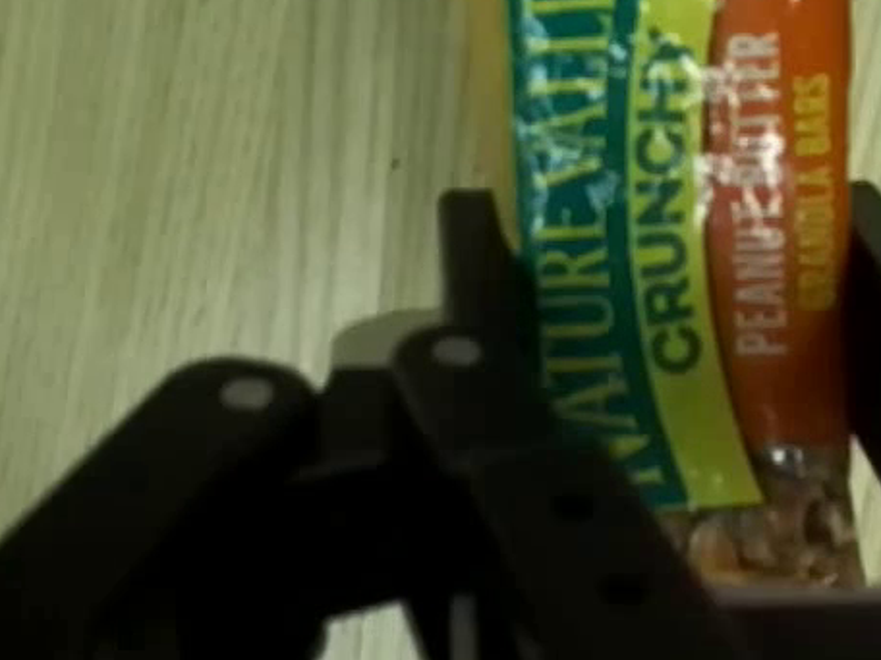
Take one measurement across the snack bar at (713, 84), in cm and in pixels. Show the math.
Actual size ≈ 4.0 cm
Edges: (468, 81), (849, 87)
Size in pixels = √((849 - 468)² + (87 - 81)²) = 381 px
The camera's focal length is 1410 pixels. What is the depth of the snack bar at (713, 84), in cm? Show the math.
Depth = focal length × actual size / size in pixels = 1410 × 4.0 / 381 = 14.8 cm
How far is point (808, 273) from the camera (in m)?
0.149
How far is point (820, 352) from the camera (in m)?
0.150
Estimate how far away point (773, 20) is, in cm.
14.3
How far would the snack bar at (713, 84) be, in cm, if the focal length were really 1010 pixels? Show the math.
Depth = focal length × actual size / size in pixels = 1010 × 4.0 / 381 = 10.6 cm
